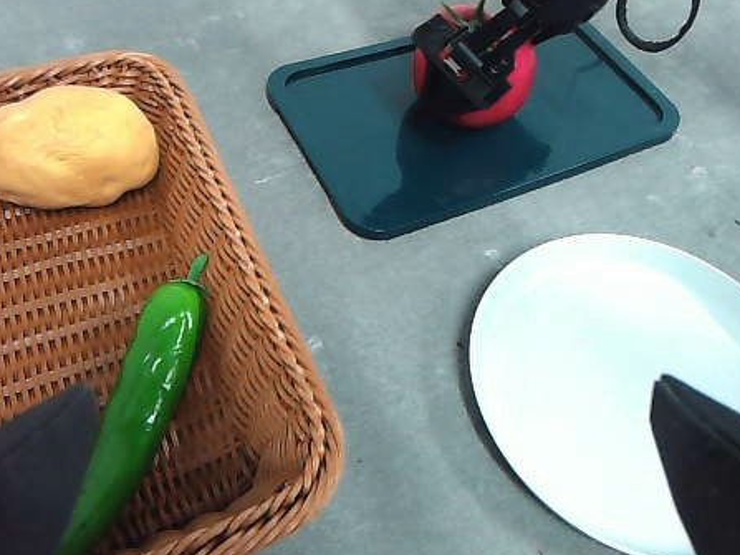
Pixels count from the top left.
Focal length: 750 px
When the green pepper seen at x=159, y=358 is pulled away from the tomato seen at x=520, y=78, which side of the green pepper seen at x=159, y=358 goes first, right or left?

Left.

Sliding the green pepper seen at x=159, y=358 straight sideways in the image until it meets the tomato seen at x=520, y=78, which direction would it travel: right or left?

Right.

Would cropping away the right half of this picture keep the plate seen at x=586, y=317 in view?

No.

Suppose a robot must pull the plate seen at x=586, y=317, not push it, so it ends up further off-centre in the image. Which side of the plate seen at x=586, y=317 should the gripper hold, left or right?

Right.

